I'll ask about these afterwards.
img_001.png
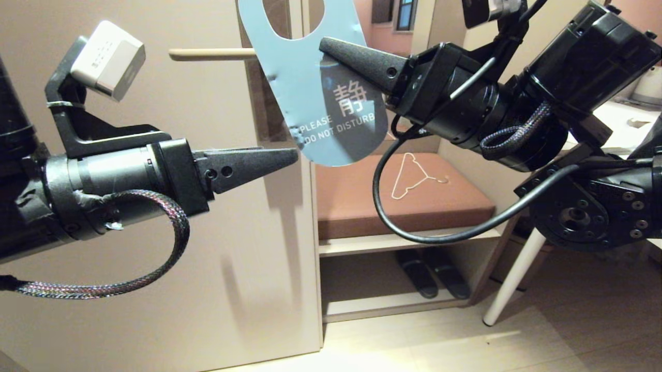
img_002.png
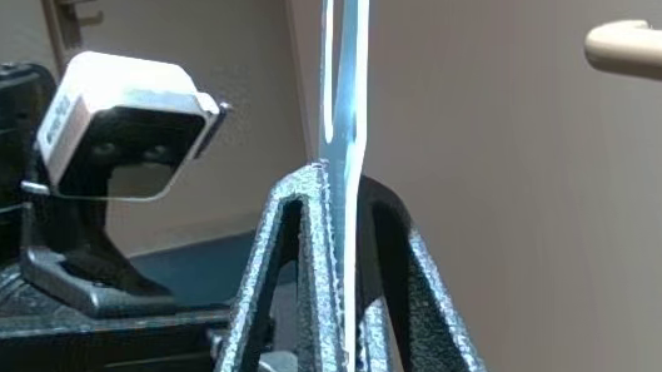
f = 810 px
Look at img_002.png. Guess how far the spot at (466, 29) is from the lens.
574mm
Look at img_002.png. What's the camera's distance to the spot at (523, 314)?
581mm
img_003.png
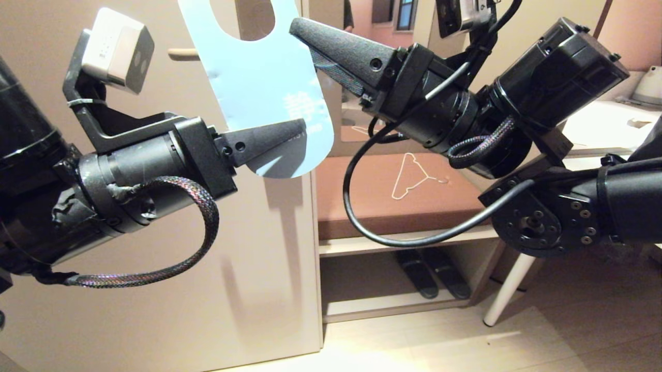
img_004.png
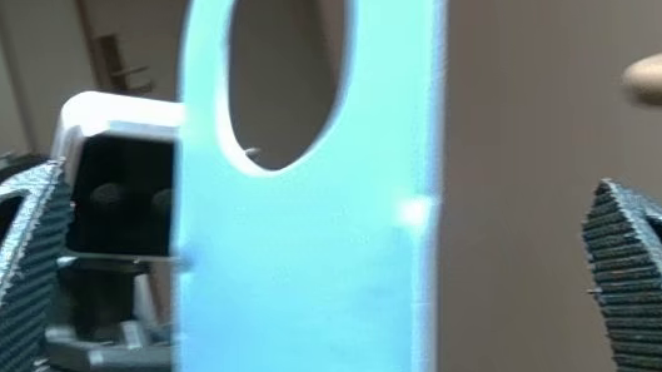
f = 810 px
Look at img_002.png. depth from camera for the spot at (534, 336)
574mm
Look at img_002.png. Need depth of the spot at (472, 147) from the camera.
604mm
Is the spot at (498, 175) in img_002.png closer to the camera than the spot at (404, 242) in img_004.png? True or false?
false
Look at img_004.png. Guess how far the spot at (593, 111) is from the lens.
483mm
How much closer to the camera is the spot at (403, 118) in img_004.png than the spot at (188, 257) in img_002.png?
2828mm
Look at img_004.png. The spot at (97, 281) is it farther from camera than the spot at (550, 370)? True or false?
false
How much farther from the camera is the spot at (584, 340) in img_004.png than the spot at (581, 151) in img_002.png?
83mm
